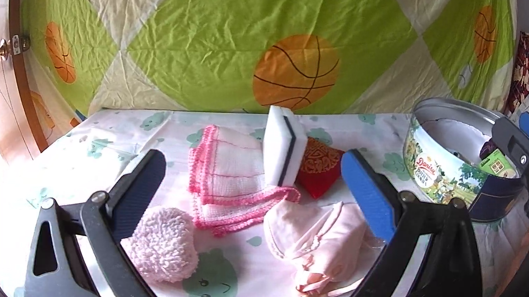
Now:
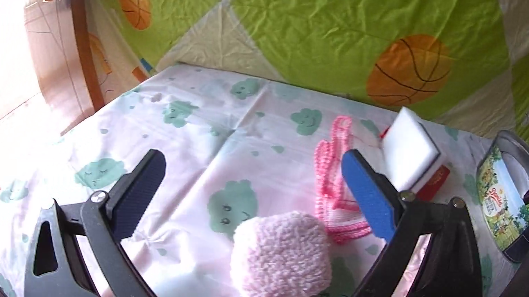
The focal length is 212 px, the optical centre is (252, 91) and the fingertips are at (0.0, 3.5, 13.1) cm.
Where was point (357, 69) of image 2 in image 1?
[238, 83]
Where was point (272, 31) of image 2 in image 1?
[160, 67]
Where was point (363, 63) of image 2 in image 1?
[242, 77]
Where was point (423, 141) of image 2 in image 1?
[278, 132]
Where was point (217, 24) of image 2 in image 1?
[121, 69]
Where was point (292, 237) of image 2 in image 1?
[155, 224]
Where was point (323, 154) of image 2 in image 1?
[190, 159]
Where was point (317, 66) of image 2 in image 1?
[204, 89]
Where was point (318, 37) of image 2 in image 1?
[197, 64]
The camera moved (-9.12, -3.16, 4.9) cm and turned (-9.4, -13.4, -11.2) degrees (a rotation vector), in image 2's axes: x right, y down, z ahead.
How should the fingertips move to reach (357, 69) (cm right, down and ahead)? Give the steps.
In image 1: (238, 83)
Lens distortion: too large to triangulate
Depth ≈ 29.4 cm
Right of the camera ≈ 15.9 cm
Down from the camera ≈ -3.3 cm
From the fingertips = (right, down, depth) - fingertips = (15.9, -3.3, 29.4) - (0.0, 3.5, 13.1) = (15.9, -6.8, 16.3) cm
Between the fingers? no
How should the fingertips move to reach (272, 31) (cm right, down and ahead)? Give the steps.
In image 1: (160, 67)
Lens distortion: too large to triangulate
Depth ≈ 31.1 cm
Right of the camera ≈ 2.9 cm
Down from the camera ≈ -9.0 cm
From the fingertips = (right, down, depth) - fingertips = (2.9, -9.0, 31.1) - (0.0, 3.5, 13.1) = (2.9, -12.5, 18.0) cm
Between the fingers? no
